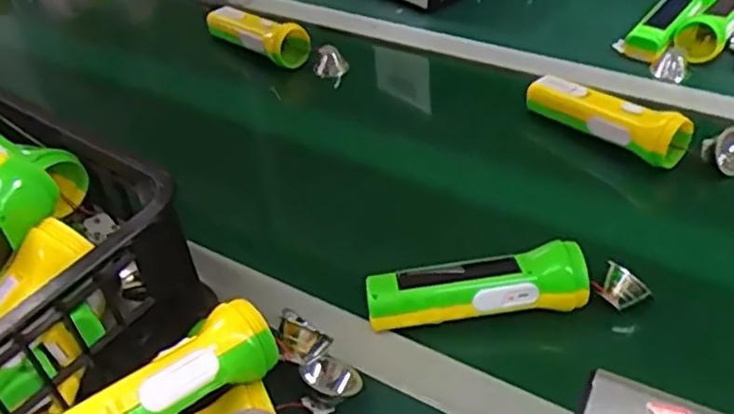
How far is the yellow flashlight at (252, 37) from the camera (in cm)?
87.4
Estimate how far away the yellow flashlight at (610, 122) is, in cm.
67.5
